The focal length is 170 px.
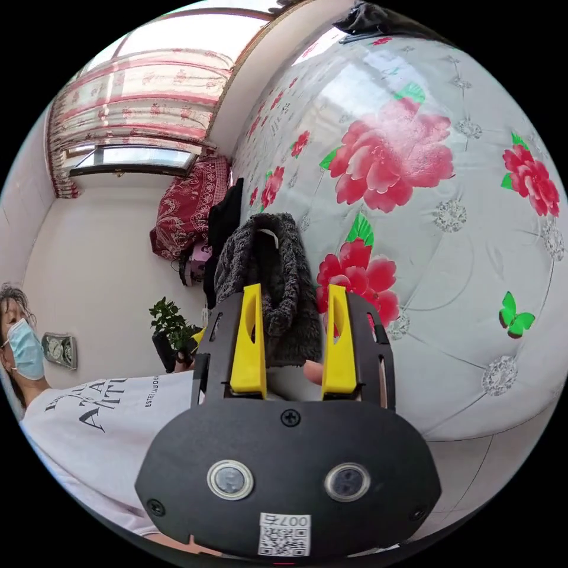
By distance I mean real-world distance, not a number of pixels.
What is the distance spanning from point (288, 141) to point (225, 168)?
1.21m

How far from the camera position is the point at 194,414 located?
4.3 cm

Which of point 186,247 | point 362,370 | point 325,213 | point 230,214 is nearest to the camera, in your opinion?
point 362,370

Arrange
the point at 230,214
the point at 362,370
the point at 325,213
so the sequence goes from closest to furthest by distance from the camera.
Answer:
the point at 362,370 < the point at 325,213 < the point at 230,214

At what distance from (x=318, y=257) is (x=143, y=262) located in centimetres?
156.6

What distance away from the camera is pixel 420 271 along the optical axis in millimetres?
115

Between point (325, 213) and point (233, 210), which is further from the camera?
point (233, 210)

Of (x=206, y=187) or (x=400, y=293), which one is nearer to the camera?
(x=400, y=293)

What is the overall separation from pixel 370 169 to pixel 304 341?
0.742 ft

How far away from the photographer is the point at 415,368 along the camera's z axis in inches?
4.28

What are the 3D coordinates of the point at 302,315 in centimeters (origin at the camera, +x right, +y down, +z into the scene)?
(2.1, 3.1, 20.4)

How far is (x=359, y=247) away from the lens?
0.571ft

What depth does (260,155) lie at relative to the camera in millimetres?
555

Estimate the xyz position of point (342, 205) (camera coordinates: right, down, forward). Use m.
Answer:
(0.075, -0.111, 0.195)

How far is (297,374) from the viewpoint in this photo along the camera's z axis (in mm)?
250

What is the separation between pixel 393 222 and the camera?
13.8 cm

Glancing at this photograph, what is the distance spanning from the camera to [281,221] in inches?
9.28

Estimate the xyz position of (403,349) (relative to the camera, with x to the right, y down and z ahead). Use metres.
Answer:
(0.106, 0.053, 0.122)

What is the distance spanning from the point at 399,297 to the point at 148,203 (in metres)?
2.08

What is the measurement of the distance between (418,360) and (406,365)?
1.3 cm

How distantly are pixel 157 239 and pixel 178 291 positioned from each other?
47.5cm

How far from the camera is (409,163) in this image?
0.369 ft
